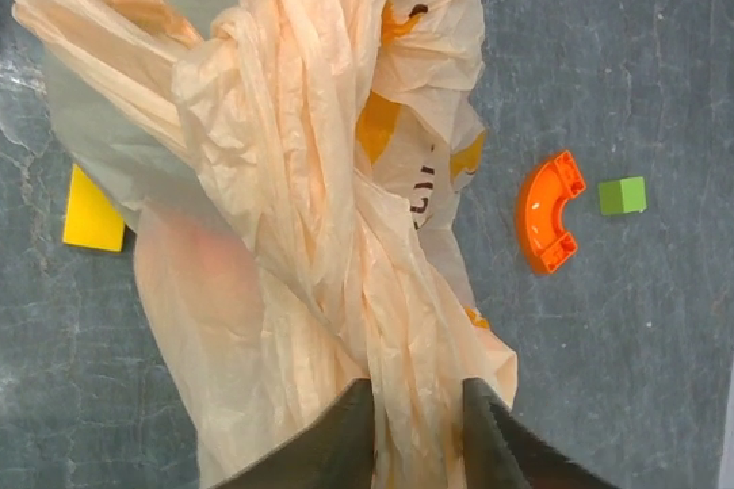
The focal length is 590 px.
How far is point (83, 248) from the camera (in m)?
0.288
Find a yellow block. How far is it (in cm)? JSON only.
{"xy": [94, 224], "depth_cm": 28.0}
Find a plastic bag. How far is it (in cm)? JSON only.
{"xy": [276, 140], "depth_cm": 11.2}
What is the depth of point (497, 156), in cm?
40.6
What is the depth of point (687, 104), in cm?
49.8
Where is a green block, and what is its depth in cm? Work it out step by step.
Position in the image: (619, 191)
Endpoints: (601, 198), (645, 193)
Span in pixels = sqrt((645 - 601)**2 + (198 - 193)**2) = 44 px
Real span ~ 3.3 cm
Distance = focal length * real span / span in pixels = 590 * 3.3 / 44 = 44.2 cm
